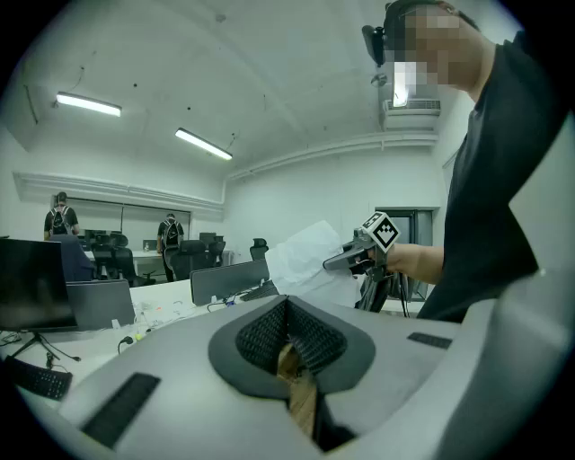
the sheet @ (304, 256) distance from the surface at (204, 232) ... 4.2 m.
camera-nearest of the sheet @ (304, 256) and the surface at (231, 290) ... The sheet @ (304, 256).
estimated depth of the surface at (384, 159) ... 2.0 m.
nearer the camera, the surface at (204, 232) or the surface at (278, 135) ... The surface at (278, 135).
